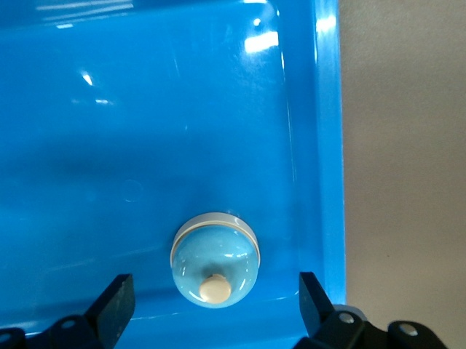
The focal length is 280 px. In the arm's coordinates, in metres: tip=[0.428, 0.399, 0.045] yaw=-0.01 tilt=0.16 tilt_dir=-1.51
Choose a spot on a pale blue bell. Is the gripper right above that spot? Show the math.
Pale blue bell: pixel (215, 260)
Where the gripper would land: (216, 269)
Offset right in the picture ≈ -0.001 m
Offset up in the picture ≈ 0.004 m
Picture right, in the arm's axes = (cos(yaw), sin(yaw)) = (cos(-0.01), sin(-0.01)) = (1.000, -0.010)
Picture up, in the arm's axes = (-sin(yaw), cos(yaw)) = (0.010, 1.000)
Move = offset right × picture right + offset up × picture up = -0.001 × (1.000, -0.010) + 0.004 × (0.010, 1.000) = (-0.001, 0.004) m
Goal = tip + move = (0.428, 0.399) + (-0.001, 0.004) = (0.427, 0.403) m
Length of the move = √((-0.001)² + 0.004²) = 0.004 m
Lined up (within 0.02 m)? 0.004 < 0.02, so yes
